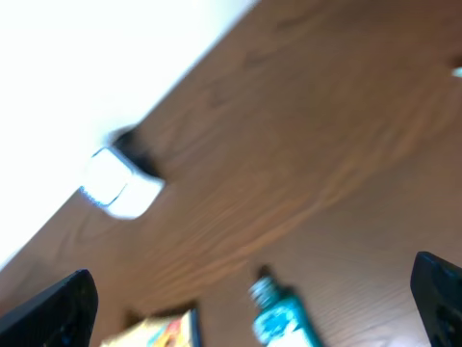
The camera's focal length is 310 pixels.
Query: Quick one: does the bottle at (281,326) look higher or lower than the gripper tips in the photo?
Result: In the photo, the bottle at (281,326) appears lower than the gripper tips.
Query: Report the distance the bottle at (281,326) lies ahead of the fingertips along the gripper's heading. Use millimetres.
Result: 234 mm from the fingertips.
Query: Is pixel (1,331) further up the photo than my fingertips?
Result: No.
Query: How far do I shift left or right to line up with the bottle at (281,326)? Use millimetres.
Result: About 51 mm to the right, I think.
